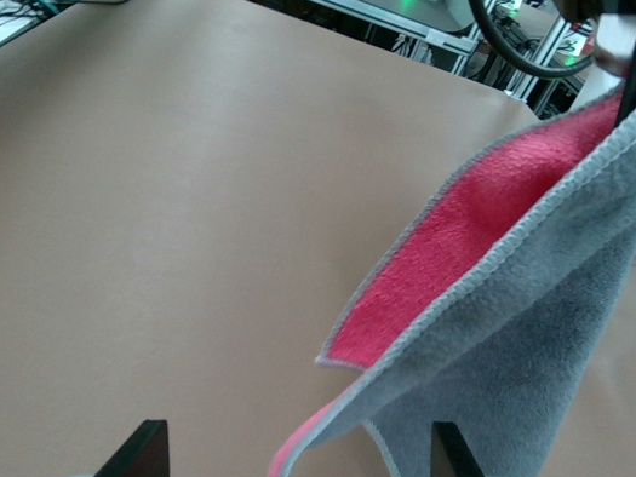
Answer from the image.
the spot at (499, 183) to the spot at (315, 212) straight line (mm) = 438
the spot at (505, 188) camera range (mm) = 238
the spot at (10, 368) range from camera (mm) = 370
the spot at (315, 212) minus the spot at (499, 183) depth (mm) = 427
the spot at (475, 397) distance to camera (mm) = 253
